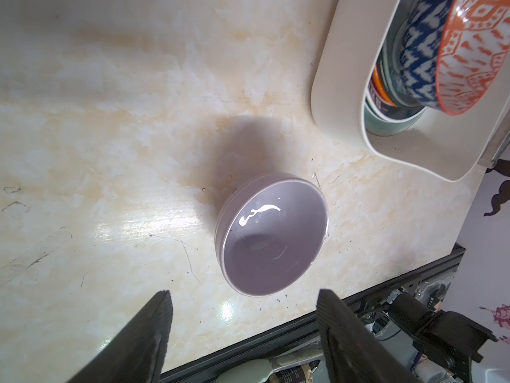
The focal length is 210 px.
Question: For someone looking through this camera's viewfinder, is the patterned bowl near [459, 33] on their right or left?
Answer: right

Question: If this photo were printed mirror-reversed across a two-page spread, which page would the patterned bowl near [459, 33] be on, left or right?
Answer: left

